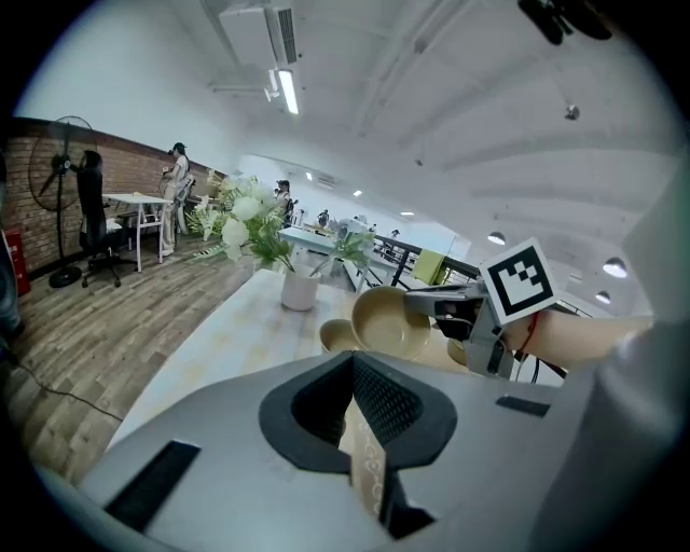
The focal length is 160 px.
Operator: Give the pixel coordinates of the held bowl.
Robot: column 391, row 321
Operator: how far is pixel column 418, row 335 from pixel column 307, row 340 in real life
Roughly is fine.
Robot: 0.2 meters
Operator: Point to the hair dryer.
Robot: No hair dryer in this image
